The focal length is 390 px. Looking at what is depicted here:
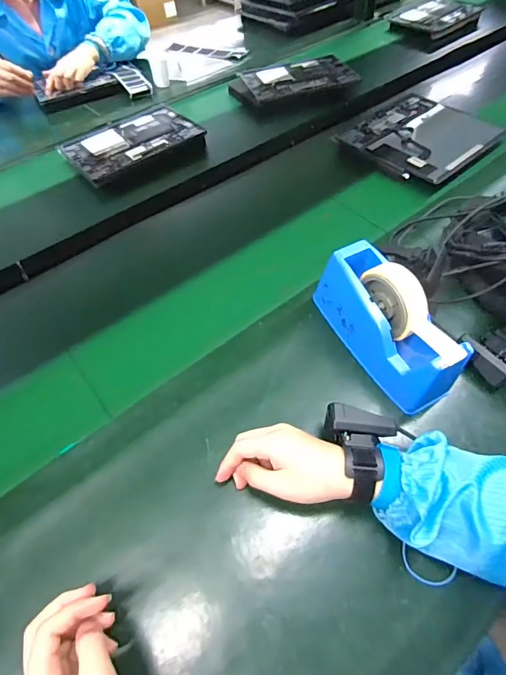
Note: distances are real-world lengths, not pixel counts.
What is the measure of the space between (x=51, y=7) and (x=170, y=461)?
1187mm

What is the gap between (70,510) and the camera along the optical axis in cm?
40.8

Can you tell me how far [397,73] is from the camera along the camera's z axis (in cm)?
122.1

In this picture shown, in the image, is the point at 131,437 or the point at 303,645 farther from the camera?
the point at 131,437

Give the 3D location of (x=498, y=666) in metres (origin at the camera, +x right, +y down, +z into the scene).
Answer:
(0.287, 0.384, 0.454)

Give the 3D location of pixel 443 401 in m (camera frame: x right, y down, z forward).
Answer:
(0.231, 0.077, 0.470)

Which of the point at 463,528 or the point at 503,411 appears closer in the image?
the point at 463,528

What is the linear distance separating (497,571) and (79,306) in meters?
0.731

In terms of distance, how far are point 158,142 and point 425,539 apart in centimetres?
78.4

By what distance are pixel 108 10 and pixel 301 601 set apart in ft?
4.259

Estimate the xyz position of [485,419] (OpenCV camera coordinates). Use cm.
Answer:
(27.4, 9.7, 45.8)

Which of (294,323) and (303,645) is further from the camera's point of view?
(294,323)

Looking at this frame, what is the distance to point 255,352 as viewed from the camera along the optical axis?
0.503m

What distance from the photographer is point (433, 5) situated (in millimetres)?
1180

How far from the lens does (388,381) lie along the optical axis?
1.572ft

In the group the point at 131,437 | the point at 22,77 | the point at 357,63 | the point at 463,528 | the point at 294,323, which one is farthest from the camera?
the point at 357,63

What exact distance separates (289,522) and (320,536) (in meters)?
0.033

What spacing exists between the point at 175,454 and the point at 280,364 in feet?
0.541

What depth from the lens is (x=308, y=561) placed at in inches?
14.97

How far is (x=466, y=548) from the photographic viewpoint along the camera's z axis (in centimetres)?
34.5

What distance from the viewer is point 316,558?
38.2 cm

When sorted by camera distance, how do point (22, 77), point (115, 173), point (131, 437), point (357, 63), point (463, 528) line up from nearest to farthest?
point (463, 528) < point (131, 437) < point (115, 173) < point (22, 77) < point (357, 63)

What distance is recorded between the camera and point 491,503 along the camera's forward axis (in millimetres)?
341
